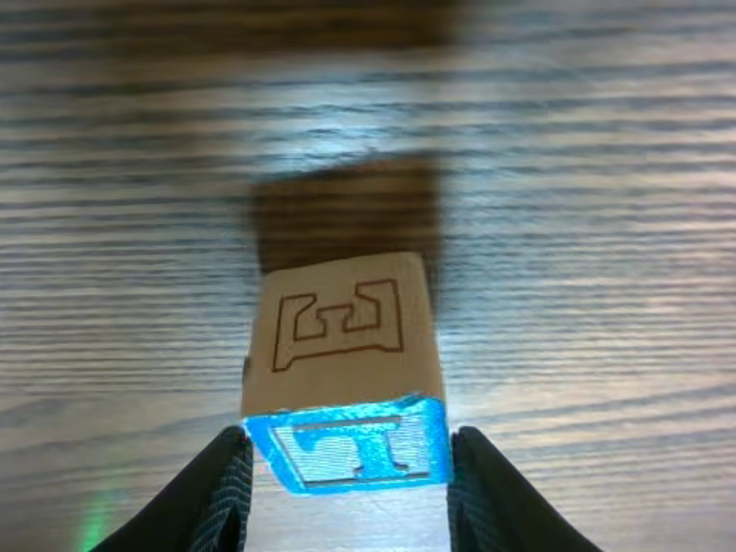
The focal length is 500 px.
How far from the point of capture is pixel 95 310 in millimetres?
99

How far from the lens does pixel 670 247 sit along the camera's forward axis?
0.296 feet

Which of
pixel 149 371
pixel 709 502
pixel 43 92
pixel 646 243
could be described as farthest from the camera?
pixel 709 502

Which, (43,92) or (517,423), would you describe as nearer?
(43,92)

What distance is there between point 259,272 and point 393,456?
40mm

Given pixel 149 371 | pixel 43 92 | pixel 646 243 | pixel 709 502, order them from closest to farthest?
pixel 43 92 < pixel 646 243 < pixel 149 371 < pixel 709 502

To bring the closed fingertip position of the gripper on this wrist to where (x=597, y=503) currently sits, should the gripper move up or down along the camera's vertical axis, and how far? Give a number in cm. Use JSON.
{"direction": "down", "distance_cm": 4.4}

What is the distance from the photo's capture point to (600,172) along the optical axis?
7.9cm

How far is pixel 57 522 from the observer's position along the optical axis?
0.182m

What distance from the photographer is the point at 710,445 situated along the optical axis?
0.470 feet

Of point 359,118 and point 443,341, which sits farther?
point 443,341

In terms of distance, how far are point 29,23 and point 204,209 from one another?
0.111ft

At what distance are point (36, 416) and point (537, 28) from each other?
14.5cm

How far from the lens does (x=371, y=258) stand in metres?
0.089

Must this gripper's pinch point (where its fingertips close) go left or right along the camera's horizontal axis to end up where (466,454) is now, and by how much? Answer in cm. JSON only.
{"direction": "right", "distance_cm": 2.2}

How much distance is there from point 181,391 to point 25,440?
58mm

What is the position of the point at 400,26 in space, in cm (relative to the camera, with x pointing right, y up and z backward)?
(0.4, 3.2, -6.3)

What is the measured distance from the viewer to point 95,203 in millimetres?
81

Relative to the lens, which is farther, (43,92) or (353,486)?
(353,486)

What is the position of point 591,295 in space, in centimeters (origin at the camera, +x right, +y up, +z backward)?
(4.3, -0.4, -9.8)

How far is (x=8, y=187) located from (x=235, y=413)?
0.075 m

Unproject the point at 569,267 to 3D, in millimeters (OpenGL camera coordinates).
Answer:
(37, 2, -93)

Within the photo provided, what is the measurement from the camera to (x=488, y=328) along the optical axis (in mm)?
105

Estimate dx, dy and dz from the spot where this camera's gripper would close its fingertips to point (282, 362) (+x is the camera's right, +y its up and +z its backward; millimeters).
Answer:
(-8, 20, 16)

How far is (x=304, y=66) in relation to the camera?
66 mm

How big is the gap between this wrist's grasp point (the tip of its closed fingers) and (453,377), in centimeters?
3.6

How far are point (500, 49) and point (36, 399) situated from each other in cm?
13.2
